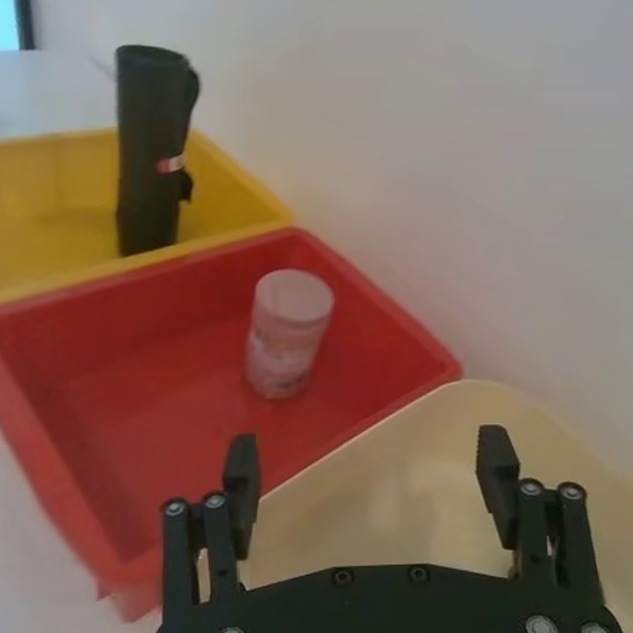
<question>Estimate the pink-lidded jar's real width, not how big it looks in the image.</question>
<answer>45 mm</answer>
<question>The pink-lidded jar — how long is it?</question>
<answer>88 mm</answer>
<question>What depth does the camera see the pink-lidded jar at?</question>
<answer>350 mm</answer>
